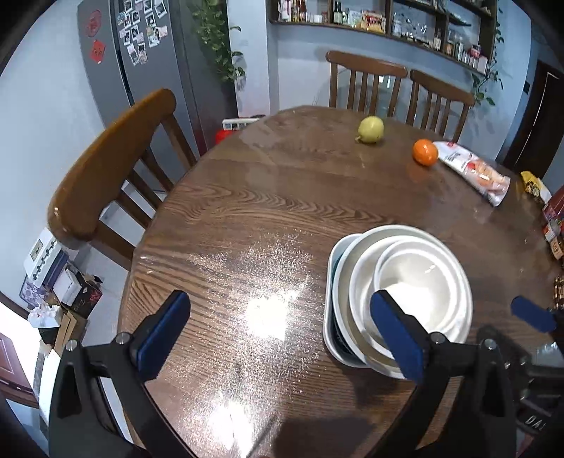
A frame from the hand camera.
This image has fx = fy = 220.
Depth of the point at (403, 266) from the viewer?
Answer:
approx. 0.178 meters
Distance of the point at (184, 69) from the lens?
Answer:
approx. 0.734 meters
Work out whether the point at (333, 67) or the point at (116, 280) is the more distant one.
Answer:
the point at (116, 280)
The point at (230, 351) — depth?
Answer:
approx. 0.191 meters
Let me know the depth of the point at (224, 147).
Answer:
approx. 0.420 meters
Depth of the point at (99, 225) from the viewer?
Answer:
approx. 0.217 meters
